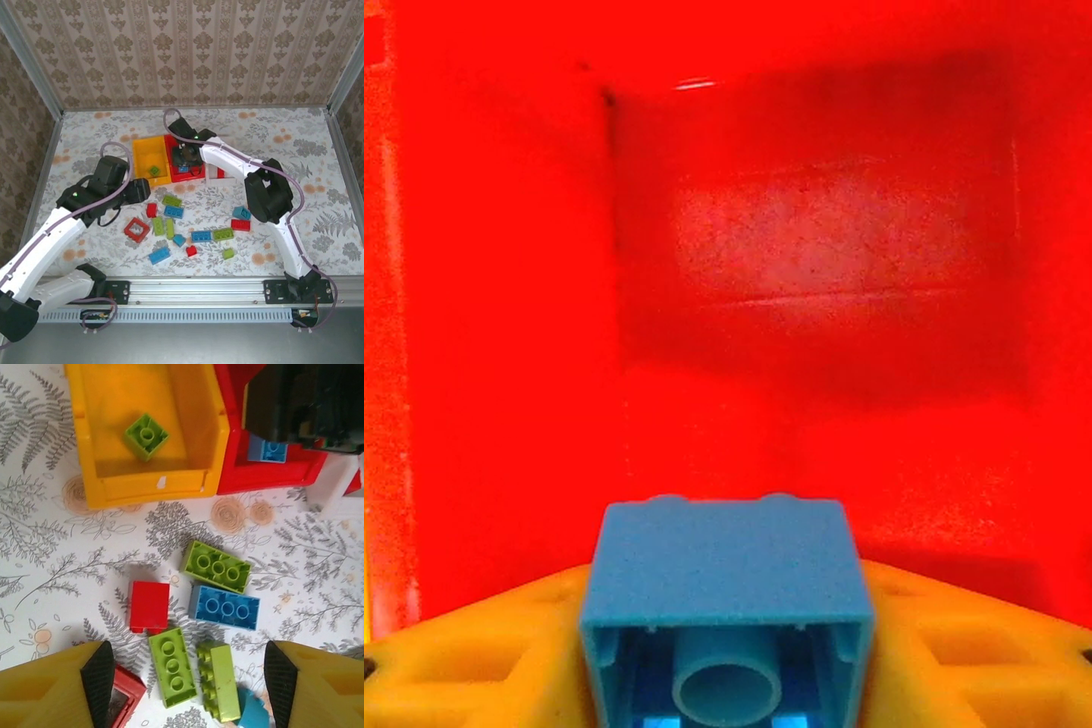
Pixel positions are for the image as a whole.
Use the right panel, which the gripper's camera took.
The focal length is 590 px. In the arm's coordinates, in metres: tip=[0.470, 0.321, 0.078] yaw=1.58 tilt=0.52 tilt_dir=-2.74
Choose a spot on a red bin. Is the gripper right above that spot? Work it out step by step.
Red bin: at (834, 273)
Going straight down, the gripper lands at: (724, 589)
Gap right in the image: about 0.018 m
Gap up in the image: about 0.059 m
Image right, in the arm's axes = (cos(yaw), sin(yaw)) = (cos(1.58), sin(1.58)) = (-0.009, 1.000)
Image up, in the arm's axes = (-sin(yaw), cos(yaw)) = (-1.000, -0.009)
Move = gap right * image right + gap up * image up = 0.018 * (-0.009, 1.000) + 0.059 * (-1.000, -0.009) = (-0.059, 0.017) m
New position = tip + move = (0.470, 0.321) + (-0.059, 0.017) = (0.411, 0.338) m
Distance to move = sqrt((-0.059)^2 + 0.017^2) = 0.061 m
Lined up (within 0.02 m)? 0.061 >= 0.02, so no
